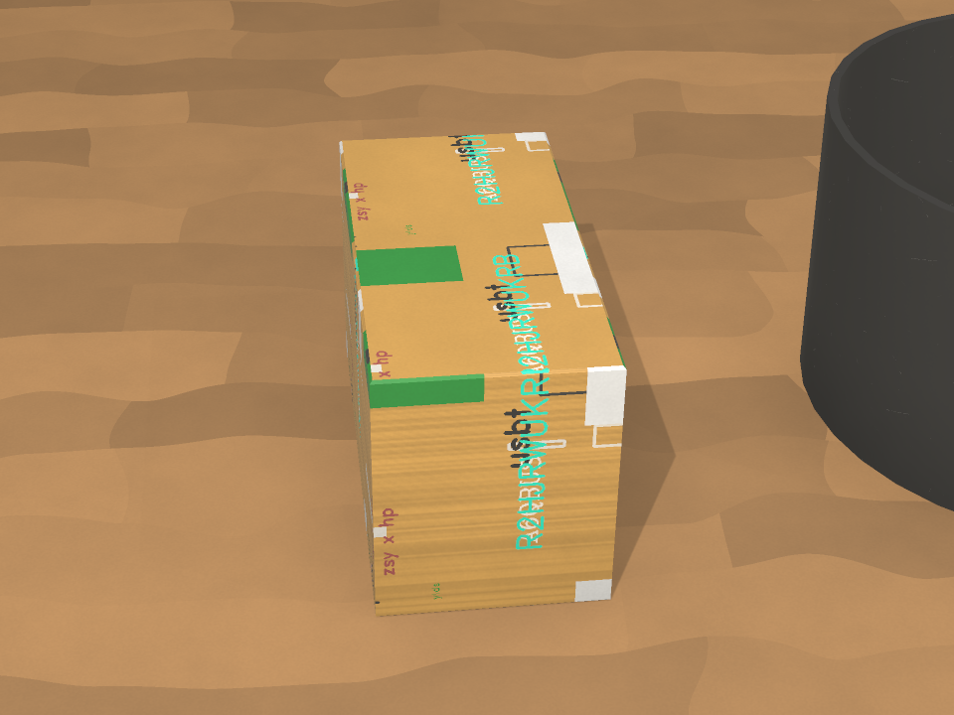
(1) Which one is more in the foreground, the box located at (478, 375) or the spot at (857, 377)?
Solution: box located at (478, 375)
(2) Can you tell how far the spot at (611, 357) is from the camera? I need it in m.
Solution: 0.442
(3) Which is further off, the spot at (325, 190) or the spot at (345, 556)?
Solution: spot at (325, 190)
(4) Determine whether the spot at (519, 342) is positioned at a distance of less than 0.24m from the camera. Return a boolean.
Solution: false
